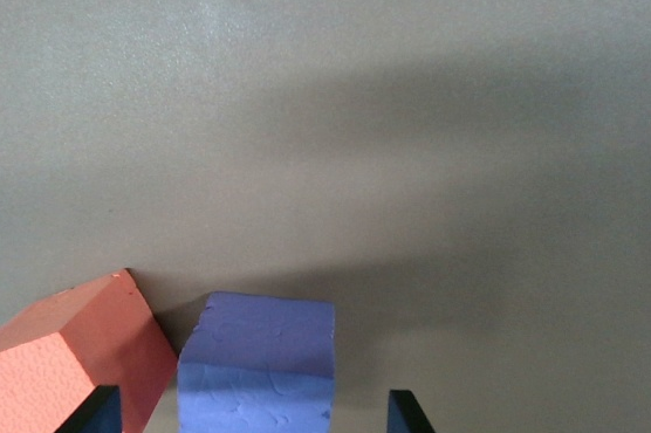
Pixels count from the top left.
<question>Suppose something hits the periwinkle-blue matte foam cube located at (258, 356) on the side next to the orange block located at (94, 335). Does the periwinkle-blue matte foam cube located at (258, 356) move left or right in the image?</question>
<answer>right</answer>
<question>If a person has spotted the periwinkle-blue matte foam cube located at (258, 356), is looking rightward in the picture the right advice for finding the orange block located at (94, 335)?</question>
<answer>no</answer>
